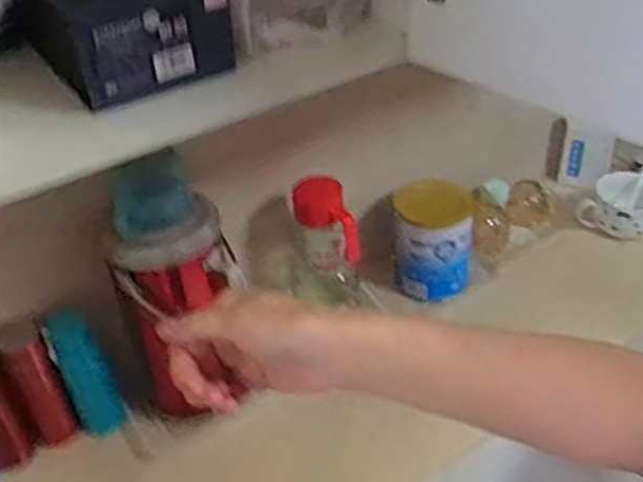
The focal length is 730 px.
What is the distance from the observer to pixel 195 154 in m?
1.05

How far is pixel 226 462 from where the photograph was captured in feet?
3.24

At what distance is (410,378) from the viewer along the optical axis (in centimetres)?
45.5

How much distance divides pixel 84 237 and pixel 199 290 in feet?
0.50

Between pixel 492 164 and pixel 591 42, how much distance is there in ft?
3.43

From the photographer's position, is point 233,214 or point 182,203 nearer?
point 182,203

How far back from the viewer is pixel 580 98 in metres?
0.54

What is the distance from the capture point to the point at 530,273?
1287 mm

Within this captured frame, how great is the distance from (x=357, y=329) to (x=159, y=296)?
0.50m

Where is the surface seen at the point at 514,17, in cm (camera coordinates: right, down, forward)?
(14.1, -16.4, 53.0)

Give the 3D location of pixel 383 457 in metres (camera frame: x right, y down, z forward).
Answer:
(0.087, 0.304, 1.020)

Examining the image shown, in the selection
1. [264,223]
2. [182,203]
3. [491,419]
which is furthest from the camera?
[264,223]

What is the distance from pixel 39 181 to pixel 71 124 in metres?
0.07

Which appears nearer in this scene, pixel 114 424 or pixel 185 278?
pixel 185 278

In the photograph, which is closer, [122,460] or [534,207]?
[122,460]

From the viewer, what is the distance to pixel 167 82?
0.62 metres

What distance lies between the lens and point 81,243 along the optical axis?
88.8cm

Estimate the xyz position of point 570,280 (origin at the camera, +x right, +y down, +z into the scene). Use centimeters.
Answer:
(44.5, 7.1, 129.0)

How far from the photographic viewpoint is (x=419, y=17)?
654 millimetres

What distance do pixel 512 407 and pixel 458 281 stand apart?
0.72 meters

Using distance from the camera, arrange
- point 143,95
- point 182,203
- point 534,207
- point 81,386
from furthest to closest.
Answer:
point 534,207 → point 81,386 → point 182,203 → point 143,95

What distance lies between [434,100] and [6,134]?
101.9 centimetres

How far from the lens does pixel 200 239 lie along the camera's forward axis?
901 mm
